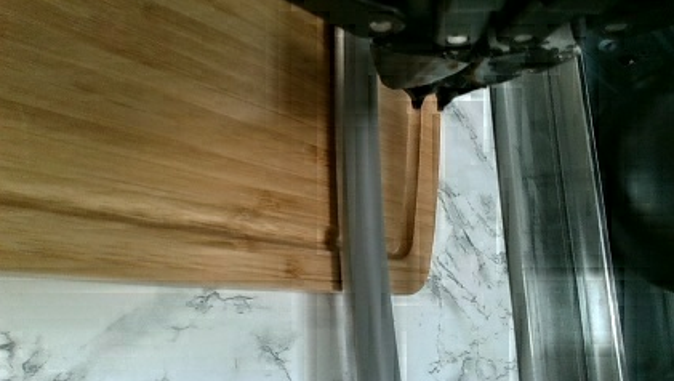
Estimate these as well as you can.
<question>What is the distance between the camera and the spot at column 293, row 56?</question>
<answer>It's about 18.8 centimeters away.</answer>
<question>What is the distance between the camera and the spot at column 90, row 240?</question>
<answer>It's about 12.9 centimeters away.</answer>
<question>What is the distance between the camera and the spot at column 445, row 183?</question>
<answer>It's about 28.3 centimeters away.</answer>
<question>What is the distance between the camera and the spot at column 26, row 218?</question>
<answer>It's about 12.0 centimeters away.</answer>
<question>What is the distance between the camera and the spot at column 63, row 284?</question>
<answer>It's about 14.1 centimeters away.</answer>
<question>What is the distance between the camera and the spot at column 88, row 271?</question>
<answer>It's about 12.7 centimeters away.</answer>
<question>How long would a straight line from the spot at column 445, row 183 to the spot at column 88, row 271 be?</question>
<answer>Just about 20.2 centimeters.</answer>
